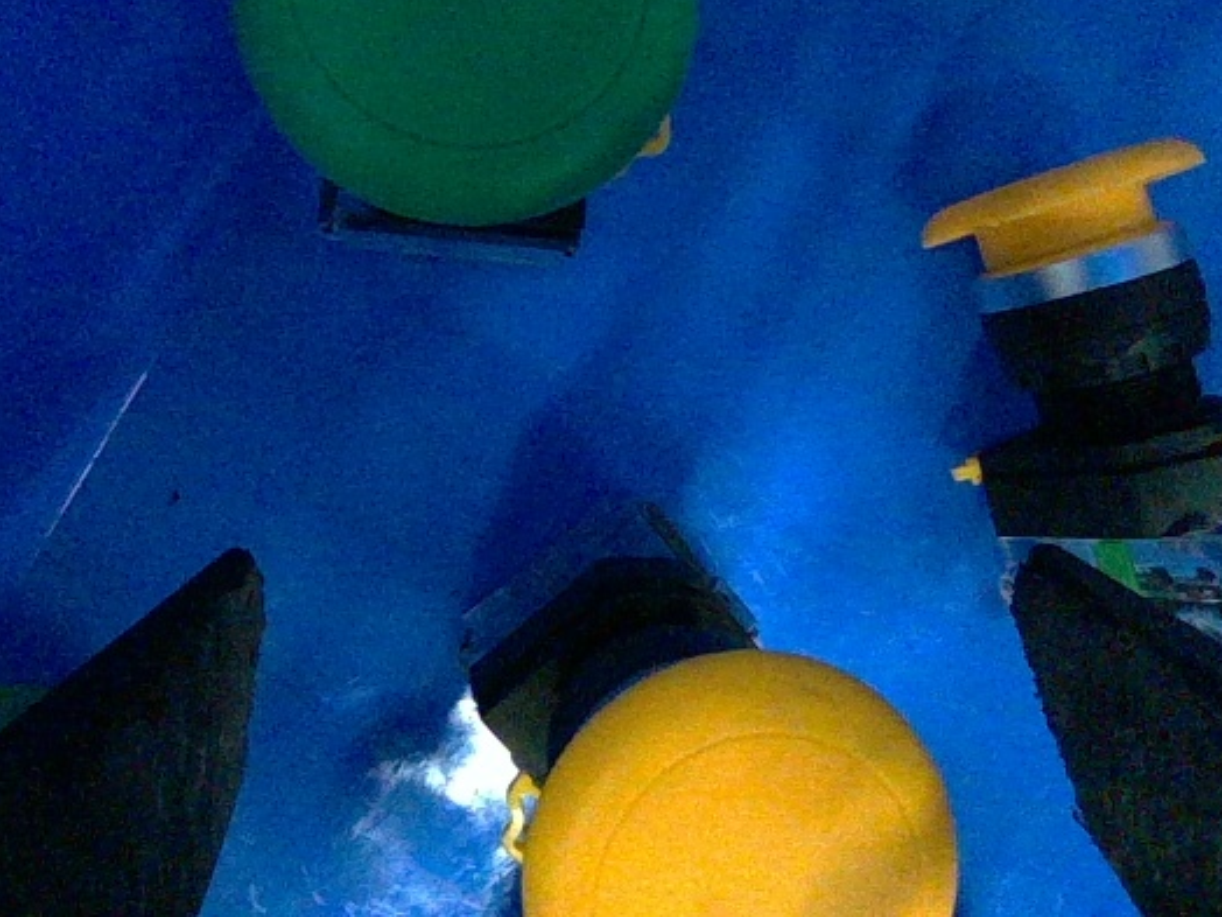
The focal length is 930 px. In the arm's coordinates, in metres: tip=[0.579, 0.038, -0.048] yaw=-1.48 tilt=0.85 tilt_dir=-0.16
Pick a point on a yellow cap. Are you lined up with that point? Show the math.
Yellow cap: pixel (749, 782)
Going straight down, the gripper lands at: (524, 586)
Offset right in the image ≈ 0.002 m
Offset up in the image ≈ -0.019 m
Image right, in the arm's axes = (cos(yaw), sin(yaw)) = (cos(-1.48), sin(-1.48)) = (0.091, -0.996)
Image up, in the arm's axes = (-sin(yaw), cos(yaw)) = (0.996, 0.091)
Move = offset right × image right + offset up × image up = 0.002 × (0.091, -0.996) + (-0.019) × (0.996, 0.091) = (-0.019, -0.004) m
Target = tip + move = (0.579, 0.038) + (-0.019, -0.004) = (0.560, 0.034) m
Length of the move = √((-0.019)² + (-0.004)²) = 0.019 m
Lined up (within 0.02 m)? 0.019 < 0.02, so yes
